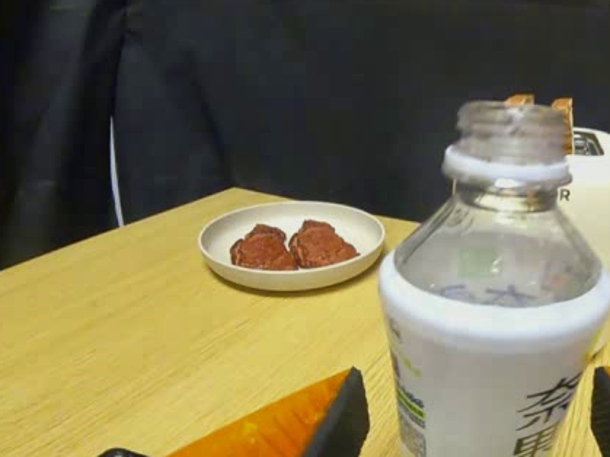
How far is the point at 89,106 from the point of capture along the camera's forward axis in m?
0.945

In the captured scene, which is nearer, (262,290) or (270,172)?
(262,290)

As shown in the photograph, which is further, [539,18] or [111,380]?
[539,18]

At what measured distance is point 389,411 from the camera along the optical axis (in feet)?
0.837

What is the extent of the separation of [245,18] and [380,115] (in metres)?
0.309

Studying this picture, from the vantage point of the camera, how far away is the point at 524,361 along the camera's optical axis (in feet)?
0.266

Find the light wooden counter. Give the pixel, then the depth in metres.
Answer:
[118, 341], 0.349 metres

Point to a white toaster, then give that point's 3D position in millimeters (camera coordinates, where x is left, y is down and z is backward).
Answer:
[600,204], at (-160, -13, -225)

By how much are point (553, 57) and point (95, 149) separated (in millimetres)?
930

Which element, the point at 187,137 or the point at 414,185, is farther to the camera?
the point at 187,137

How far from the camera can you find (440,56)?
0.509 metres

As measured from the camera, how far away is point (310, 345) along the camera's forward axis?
0.328 meters

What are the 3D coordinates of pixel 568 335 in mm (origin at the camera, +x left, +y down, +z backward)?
(-48, 25, -78)

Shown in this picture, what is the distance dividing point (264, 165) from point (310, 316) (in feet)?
1.451

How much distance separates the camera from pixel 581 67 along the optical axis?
41.0cm

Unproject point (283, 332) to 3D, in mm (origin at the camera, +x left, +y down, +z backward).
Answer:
(20, 87, -348)

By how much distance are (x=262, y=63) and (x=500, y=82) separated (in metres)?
0.372

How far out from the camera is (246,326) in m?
0.359

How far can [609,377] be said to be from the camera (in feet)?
0.369
